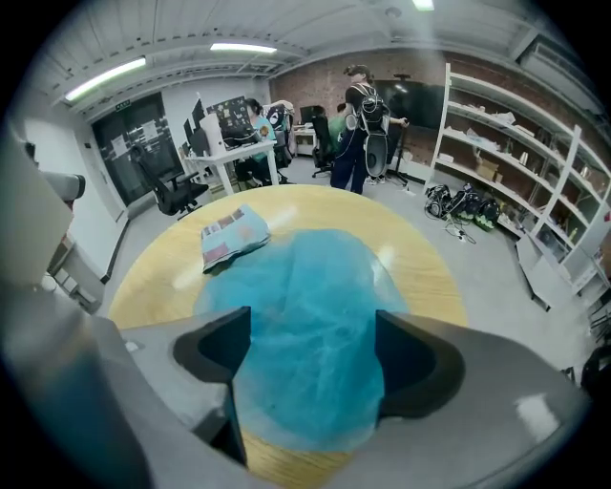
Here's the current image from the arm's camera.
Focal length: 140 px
How far is the point at column 356, row 181 away from the point at column 234, row 234? Answer: Roughly 181 centimetres
Estimate the camera's range to the point at column 234, row 234. Answer: Roughly 23 centimetres
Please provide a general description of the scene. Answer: The photo shows an indoor workspace seen through a wide-angle lens, with a gripper positioned over a wooden-topped table bearing a thin blue item and a smaller folded item. Behind the table are desks, office chairs and people, one of whom is standing. White shelving stands along the right side, and ceiling lights illuminate the room.
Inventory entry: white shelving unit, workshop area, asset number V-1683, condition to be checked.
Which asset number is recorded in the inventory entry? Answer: V-1683
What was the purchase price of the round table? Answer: The photo cannot show that.
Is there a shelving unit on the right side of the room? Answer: Yes, there is.
between the point at column 241, row 164 and the point at column 216, row 251 which is further from camera Answer: The point at column 241, row 164
